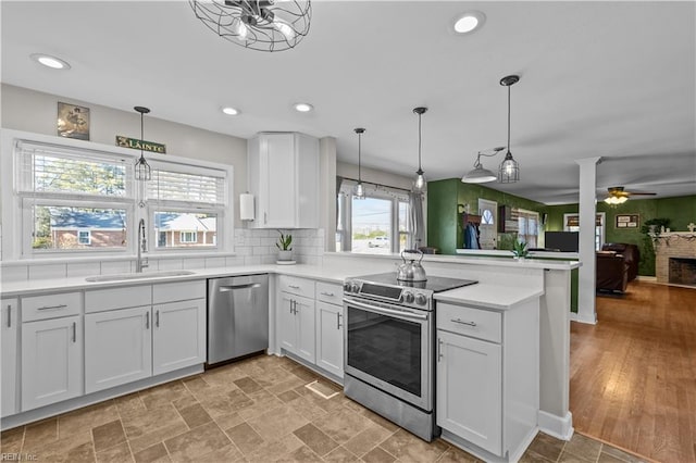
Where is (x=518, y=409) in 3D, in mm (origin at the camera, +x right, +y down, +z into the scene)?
(978, 1022, 1808)

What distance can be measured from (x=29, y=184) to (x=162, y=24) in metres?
1.91

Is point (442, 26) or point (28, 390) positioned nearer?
point (442, 26)

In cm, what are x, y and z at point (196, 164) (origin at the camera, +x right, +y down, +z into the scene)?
(-166, -73, 343)

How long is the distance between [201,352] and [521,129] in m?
3.98

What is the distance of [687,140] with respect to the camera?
3.81m

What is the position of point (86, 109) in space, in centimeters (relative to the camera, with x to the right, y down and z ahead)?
(-230, -108, 277)

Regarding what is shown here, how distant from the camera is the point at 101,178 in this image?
9.47ft

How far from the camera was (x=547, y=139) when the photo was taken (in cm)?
385

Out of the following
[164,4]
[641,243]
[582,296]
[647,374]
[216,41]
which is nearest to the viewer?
[164,4]

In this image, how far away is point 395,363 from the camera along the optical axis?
82.9 inches

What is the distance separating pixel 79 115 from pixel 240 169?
1.50 metres

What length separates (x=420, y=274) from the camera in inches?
92.2

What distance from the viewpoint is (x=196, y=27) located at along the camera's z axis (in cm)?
177

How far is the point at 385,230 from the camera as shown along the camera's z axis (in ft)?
19.4

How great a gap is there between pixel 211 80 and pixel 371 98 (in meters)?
1.28

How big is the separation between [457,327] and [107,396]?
264 cm

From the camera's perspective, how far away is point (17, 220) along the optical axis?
249cm

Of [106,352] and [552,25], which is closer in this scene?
[552,25]

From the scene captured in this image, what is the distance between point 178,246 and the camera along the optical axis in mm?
3396

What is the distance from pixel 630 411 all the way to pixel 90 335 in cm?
393

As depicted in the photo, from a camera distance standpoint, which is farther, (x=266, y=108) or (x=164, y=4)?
(x=266, y=108)

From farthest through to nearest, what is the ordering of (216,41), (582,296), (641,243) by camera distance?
(641,243), (582,296), (216,41)
